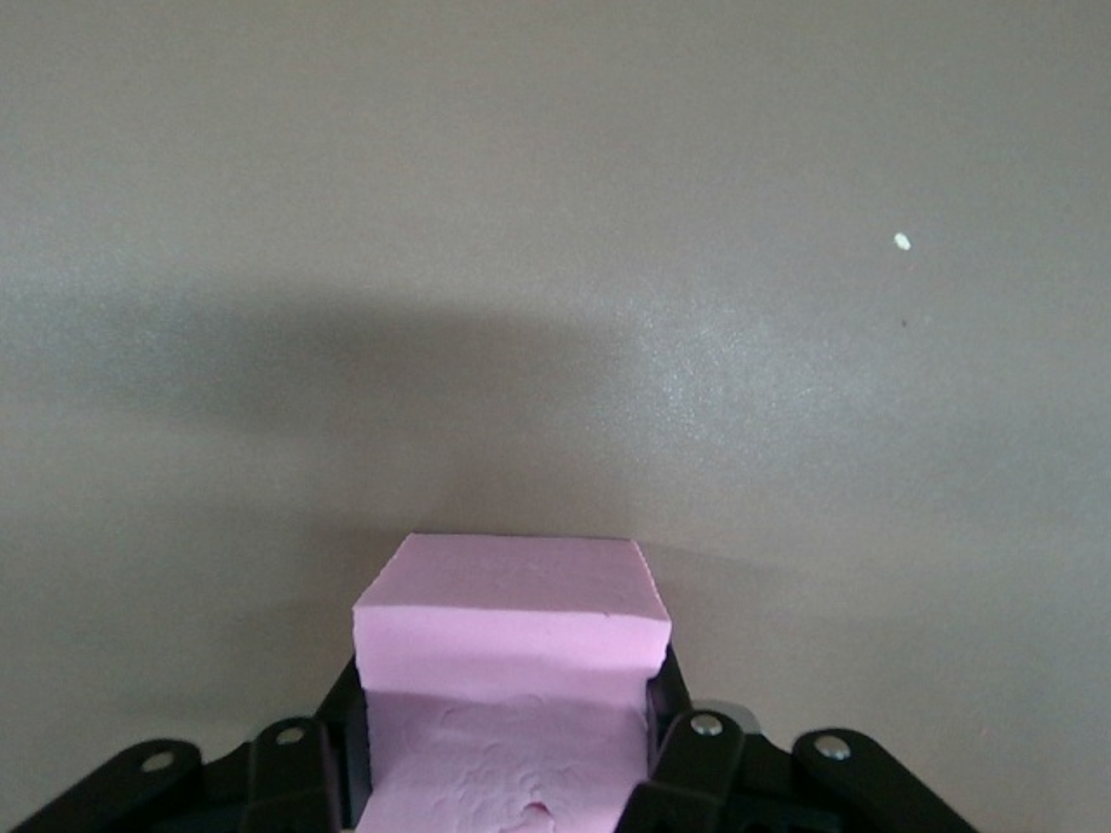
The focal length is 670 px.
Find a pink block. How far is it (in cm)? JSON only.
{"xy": [507, 651], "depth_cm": 12.9}
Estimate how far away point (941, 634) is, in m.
0.190
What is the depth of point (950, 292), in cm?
18.3
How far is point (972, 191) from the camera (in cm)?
18.2
